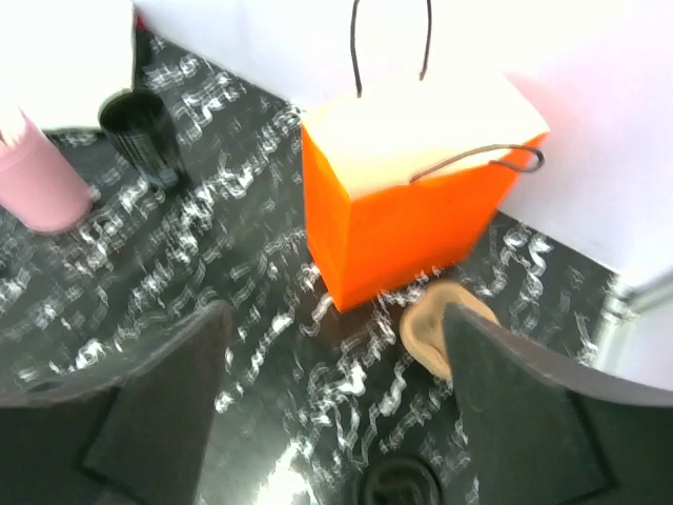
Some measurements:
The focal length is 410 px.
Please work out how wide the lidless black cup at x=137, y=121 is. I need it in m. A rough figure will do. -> ~0.08 m.
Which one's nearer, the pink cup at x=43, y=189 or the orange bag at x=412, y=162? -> The orange bag.
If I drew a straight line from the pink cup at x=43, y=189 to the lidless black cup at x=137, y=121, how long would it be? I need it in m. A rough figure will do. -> ~0.16 m.
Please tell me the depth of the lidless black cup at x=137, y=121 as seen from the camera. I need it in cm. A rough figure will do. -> ~60 cm.
